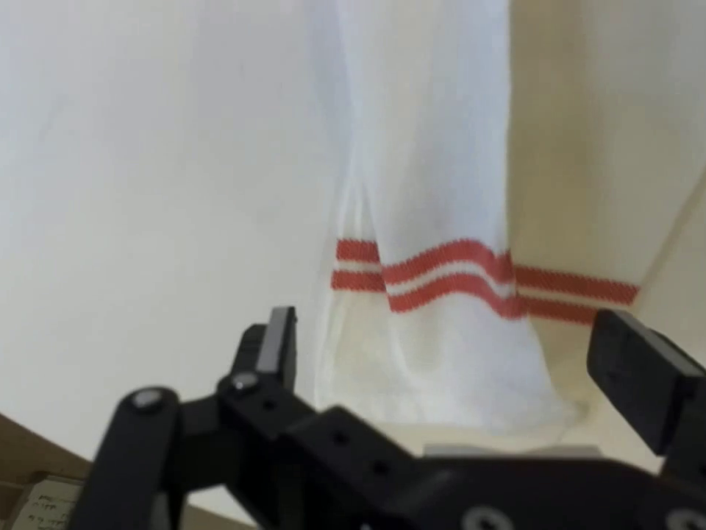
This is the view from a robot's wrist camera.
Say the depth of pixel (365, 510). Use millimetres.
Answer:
Maybe 81 mm.
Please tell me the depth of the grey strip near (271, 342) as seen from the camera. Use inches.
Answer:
Roughly 5.3 in.
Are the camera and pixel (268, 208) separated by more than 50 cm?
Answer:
no
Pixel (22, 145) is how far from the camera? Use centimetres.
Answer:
Looks like 21.7 cm.
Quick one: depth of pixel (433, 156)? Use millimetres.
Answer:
It's roughly 219 mm from the lens.
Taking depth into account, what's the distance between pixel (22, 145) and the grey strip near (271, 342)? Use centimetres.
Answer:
Estimated: 15.6 cm.
